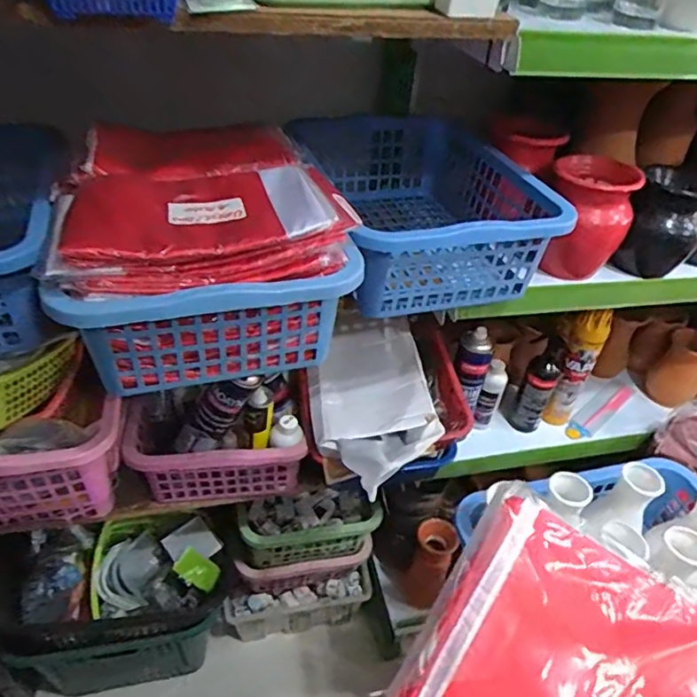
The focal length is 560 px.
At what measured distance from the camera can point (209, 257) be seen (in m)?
0.520

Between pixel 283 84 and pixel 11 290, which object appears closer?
pixel 11 290

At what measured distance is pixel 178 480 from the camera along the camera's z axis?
939 millimetres

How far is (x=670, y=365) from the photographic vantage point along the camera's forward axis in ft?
4.098

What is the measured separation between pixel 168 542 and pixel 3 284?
0.723 m

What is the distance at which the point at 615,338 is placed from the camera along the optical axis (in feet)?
3.974

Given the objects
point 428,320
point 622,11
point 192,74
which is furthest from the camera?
point 428,320

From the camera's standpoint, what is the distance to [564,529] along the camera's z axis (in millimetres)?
411

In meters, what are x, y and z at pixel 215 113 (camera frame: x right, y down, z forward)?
(-0.231, -0.407, 0.974)

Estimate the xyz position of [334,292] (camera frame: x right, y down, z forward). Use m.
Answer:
(-0.014, -0.058, 0.575)

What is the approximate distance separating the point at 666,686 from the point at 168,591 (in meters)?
0.955

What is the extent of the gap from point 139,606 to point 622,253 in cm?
109.5

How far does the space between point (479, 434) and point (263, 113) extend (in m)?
0.766

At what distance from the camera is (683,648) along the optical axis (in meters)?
0.378

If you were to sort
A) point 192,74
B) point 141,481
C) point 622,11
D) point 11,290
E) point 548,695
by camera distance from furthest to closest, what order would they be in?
point 141,481
point 192,74
point 622,11
point 11,290
point 548,695

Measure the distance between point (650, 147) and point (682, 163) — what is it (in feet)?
0.254

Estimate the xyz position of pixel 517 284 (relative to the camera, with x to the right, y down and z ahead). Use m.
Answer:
(0.237, -0.090, 0.789)

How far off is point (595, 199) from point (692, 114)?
26.8 cm

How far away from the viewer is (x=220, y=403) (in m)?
0.840

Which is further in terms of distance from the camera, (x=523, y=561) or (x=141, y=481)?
(x=141, y=481)

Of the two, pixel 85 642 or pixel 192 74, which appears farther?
pixel 85 642

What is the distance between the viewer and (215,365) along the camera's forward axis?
2.035ft

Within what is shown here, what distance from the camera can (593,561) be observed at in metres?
0.402
